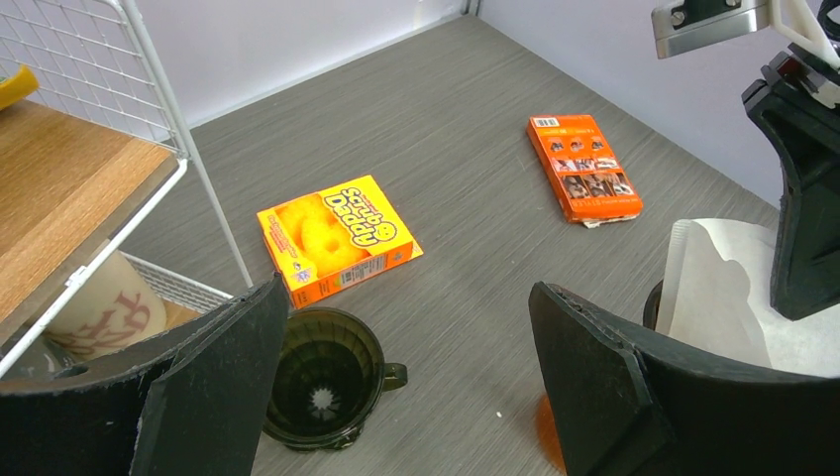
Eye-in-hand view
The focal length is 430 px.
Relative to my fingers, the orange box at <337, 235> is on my left.
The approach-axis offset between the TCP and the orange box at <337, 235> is 8.2 in.
